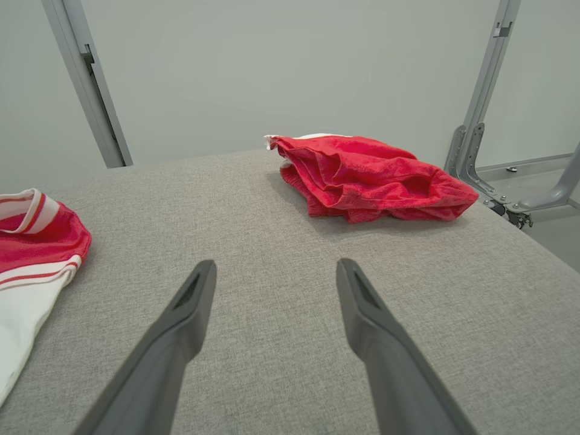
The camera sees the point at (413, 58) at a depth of 82.4 cm.
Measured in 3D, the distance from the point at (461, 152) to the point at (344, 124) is 44.3 cm.
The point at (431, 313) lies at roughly 20.4 cm from the camera.
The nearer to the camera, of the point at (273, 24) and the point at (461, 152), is the point at (273, 24).
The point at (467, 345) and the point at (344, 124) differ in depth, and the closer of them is the point at (467, 345).
